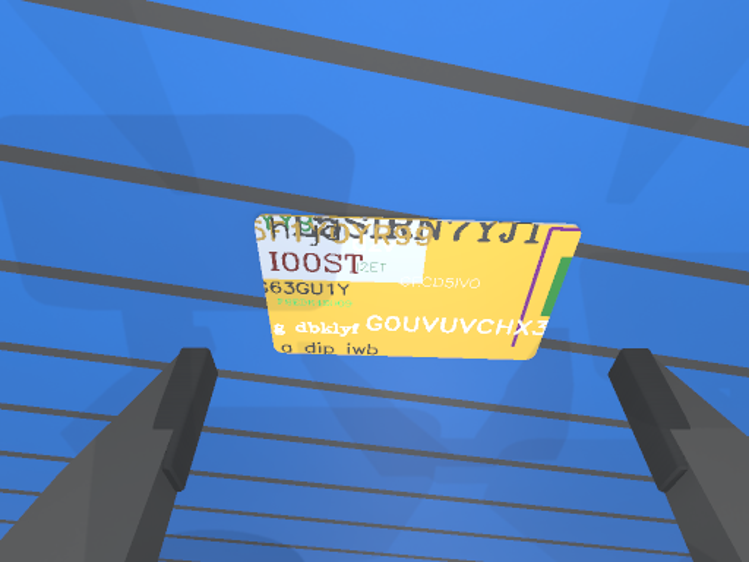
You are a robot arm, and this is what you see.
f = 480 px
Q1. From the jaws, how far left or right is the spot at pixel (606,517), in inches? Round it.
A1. It comes to 4 in to the right.

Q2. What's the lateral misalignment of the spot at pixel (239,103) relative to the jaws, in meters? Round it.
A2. 0.04 m to the left to line up with the spot at pixel (239,103).

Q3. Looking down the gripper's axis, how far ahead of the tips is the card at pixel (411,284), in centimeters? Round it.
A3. That'd be 3 cm.

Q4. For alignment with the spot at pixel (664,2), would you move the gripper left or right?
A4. The answer is right.

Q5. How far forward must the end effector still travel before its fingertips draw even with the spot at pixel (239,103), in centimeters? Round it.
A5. Around 3 cm to go.

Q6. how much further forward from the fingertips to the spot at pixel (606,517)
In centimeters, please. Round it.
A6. 2 cm more.

